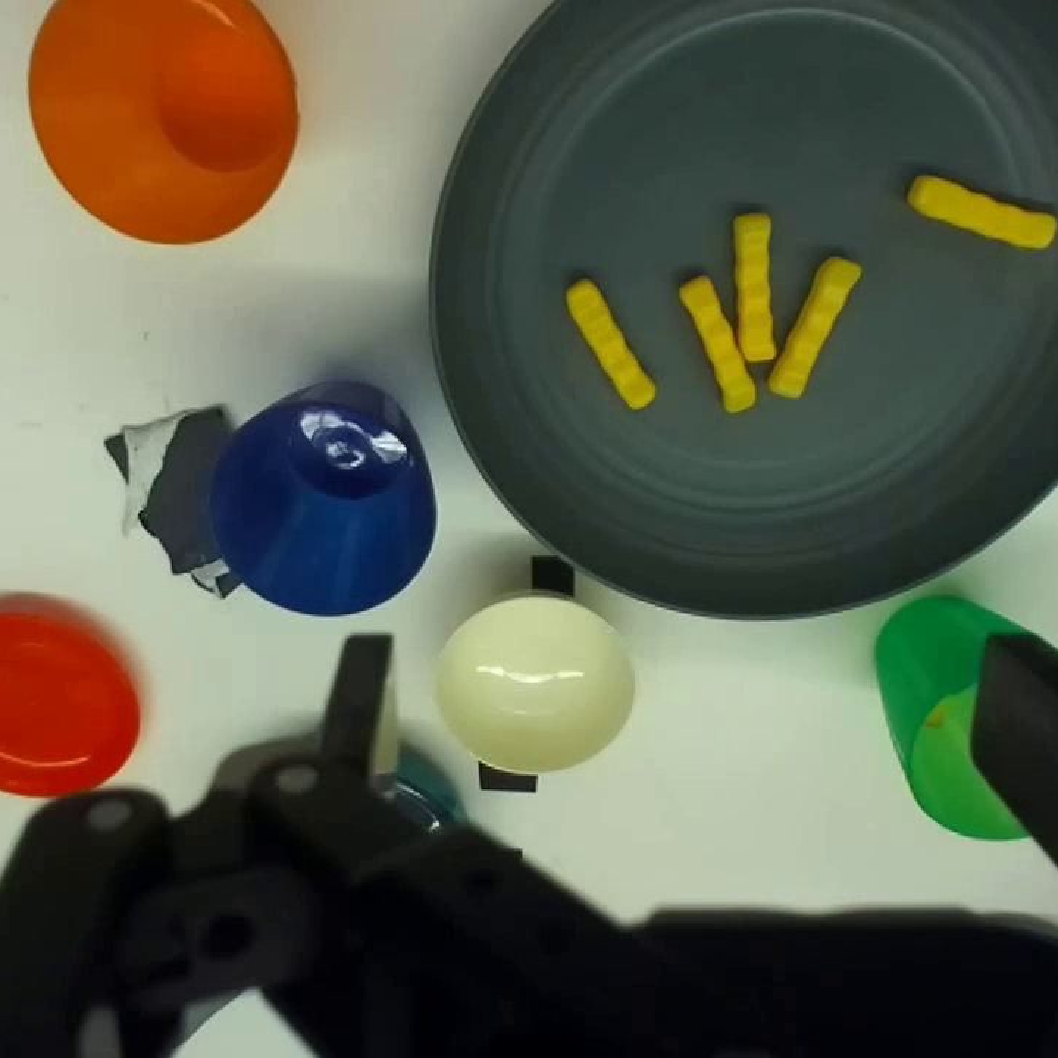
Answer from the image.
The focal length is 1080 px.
Operator: Which border of the frame, right or left, lies furthest from the dark blue cup?
Robot: right
Operator: If the robot turned its wrist camera as little as possible so that the red plate near (x=27, y=688) just slipped out of view, would it turn right or left?
Robot: right
Operator: If you were moving the dark blue cup instead, would you move it right or left, as the camera sees it, to put it dead centre?
Robot: right
